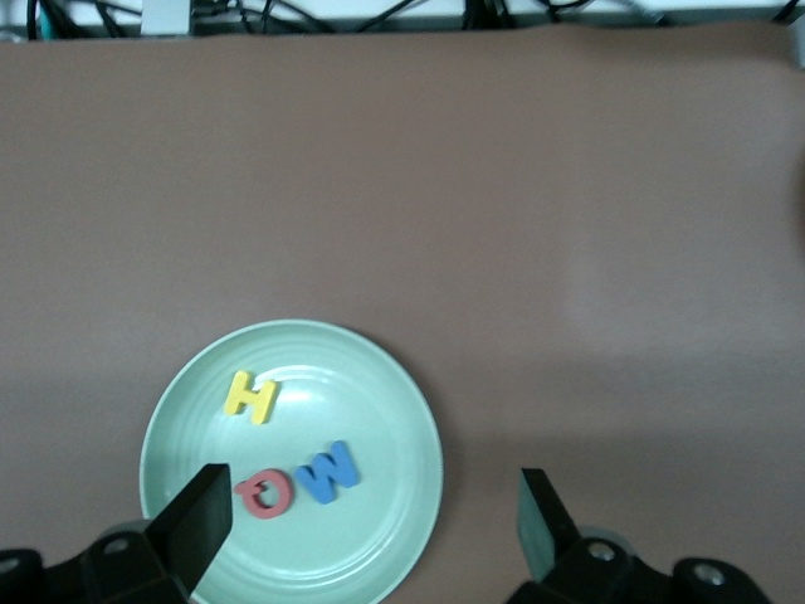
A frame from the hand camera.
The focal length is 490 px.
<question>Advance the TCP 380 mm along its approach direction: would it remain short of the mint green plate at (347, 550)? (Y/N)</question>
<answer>N</answer>
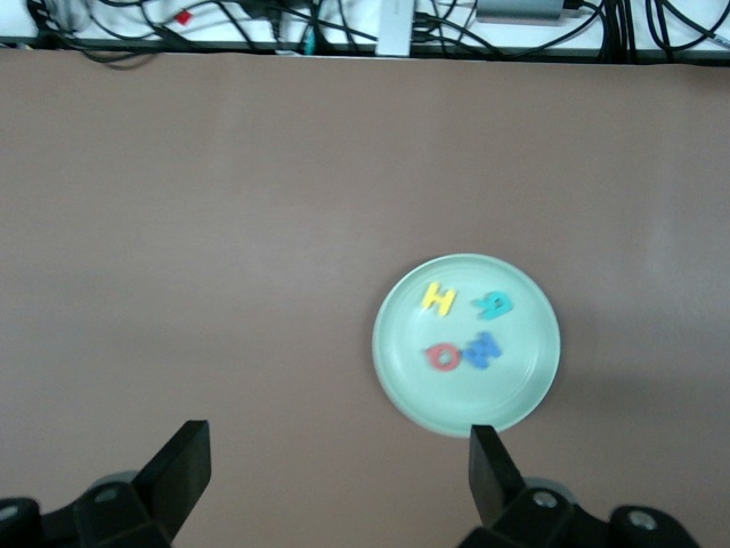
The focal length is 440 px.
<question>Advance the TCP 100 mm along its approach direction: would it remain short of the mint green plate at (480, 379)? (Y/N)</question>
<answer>Y</answer>
